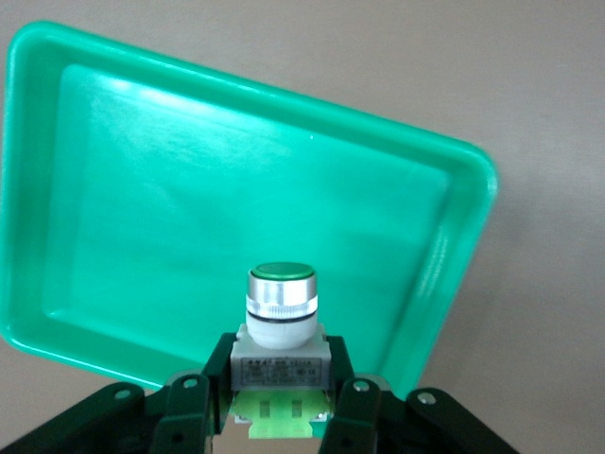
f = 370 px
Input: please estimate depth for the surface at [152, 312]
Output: About 30.8 centimeters
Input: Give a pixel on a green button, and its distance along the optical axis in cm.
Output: [281, 313], 13.2 centimeters
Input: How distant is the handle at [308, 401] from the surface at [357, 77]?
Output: Not found
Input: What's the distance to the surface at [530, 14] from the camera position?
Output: About 23.7 centimeters
